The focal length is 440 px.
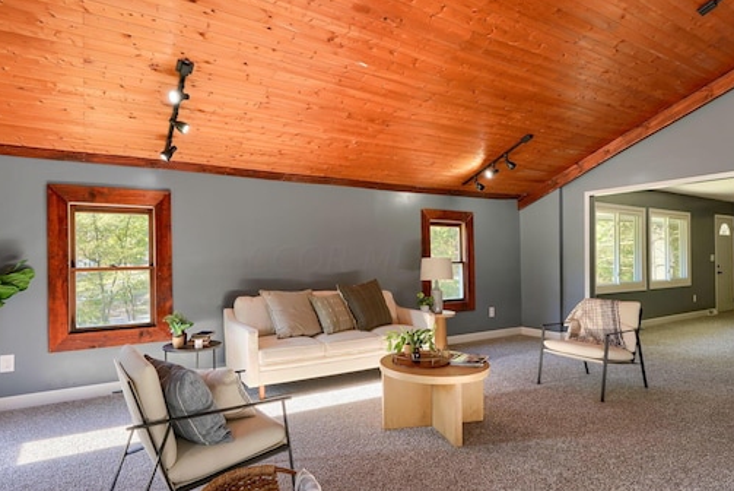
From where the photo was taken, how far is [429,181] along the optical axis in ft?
19.3

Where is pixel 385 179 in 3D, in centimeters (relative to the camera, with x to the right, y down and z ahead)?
(23, -83, 554)

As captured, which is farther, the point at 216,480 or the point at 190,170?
the point at 190,170

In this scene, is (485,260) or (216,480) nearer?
(216,480)

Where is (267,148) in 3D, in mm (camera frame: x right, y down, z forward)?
(-1005, -971, 4368)

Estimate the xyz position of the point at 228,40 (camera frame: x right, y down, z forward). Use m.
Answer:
(-0.96, -1.42, 3.01)

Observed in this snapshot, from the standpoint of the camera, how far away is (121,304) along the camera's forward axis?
409cm

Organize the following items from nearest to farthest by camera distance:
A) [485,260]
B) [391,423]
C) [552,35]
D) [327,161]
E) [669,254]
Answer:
[391,423] < [552,35] < [327,161] < [485,260] < [669,254]

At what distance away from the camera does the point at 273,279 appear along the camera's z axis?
190 inches

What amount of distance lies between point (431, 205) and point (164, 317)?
12.2ft

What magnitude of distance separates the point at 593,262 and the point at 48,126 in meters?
6.47

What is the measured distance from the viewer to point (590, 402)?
3720mm

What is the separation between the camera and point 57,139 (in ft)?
11.8

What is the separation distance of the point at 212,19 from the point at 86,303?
9.18 ft

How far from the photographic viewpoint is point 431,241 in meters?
6.19

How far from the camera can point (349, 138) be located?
14.7 ft

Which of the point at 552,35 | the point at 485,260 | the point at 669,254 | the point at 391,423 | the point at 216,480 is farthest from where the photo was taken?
the point at 669,254

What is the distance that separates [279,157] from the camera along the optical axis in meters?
4.56

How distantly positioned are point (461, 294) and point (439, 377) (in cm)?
373

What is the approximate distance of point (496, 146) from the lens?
5310 millimetres

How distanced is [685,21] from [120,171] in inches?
207

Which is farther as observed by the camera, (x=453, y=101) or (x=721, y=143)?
(x=721, y=143)

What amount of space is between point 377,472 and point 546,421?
1.49 metres
